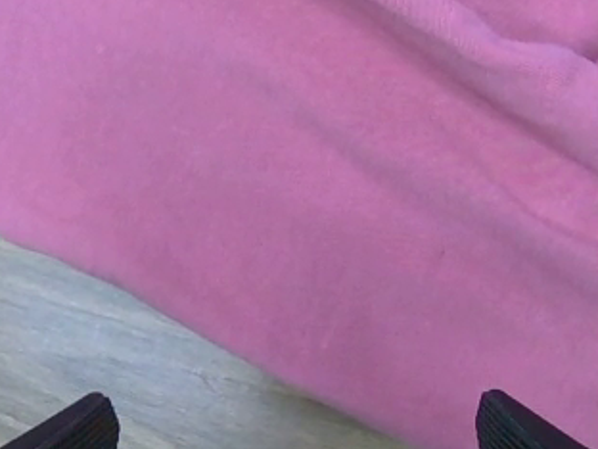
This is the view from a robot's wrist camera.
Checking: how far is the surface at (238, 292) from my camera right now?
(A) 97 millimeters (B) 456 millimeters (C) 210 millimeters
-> C
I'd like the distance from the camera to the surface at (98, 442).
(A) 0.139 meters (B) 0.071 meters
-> A
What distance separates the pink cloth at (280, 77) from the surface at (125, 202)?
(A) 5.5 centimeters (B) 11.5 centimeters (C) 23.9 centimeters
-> A
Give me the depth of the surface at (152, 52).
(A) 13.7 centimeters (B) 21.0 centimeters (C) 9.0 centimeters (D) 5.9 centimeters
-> B
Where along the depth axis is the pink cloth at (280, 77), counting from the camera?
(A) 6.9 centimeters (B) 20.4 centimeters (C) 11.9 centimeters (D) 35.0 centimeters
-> B
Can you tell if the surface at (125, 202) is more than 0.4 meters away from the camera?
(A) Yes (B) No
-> B
